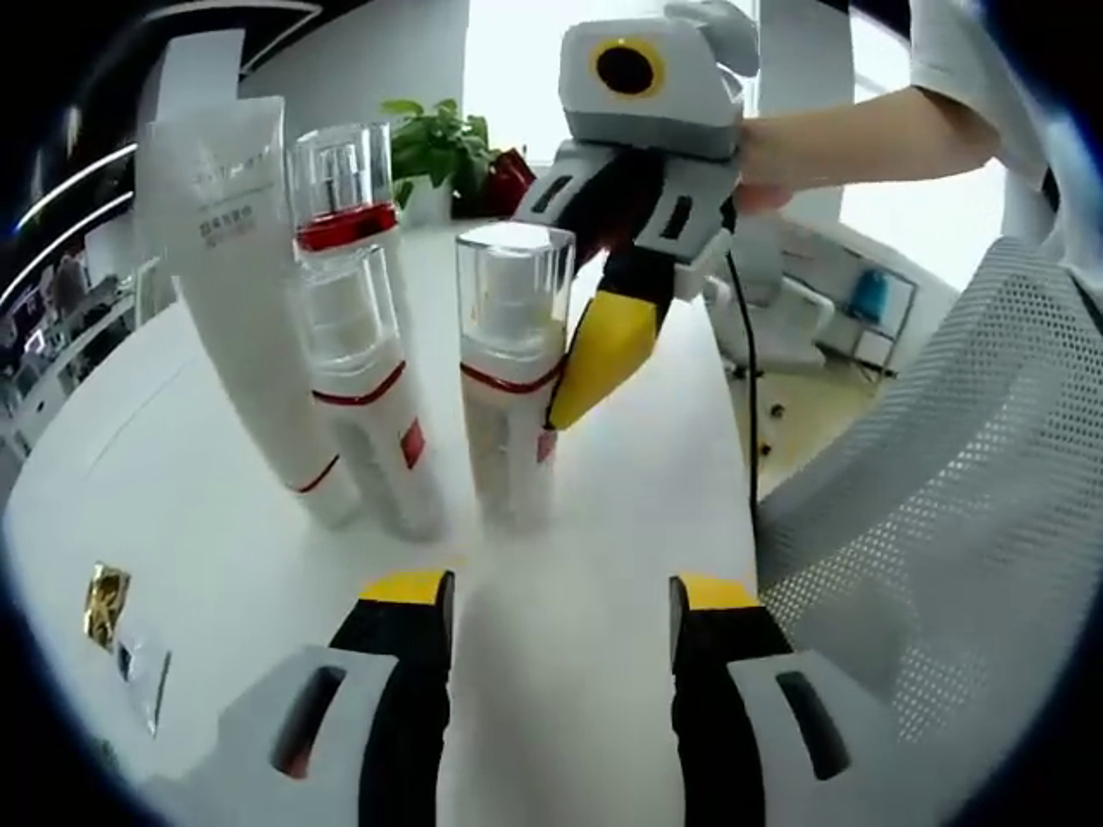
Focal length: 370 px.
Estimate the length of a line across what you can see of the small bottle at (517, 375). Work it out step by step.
Actual size ≈ 2.9 cm
Endpoints: (462, 375), (557, 375)
Size in pixels = 557 - 462 = 95 px
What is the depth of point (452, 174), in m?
0.69
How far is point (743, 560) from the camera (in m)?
0.15
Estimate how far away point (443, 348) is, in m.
0.28
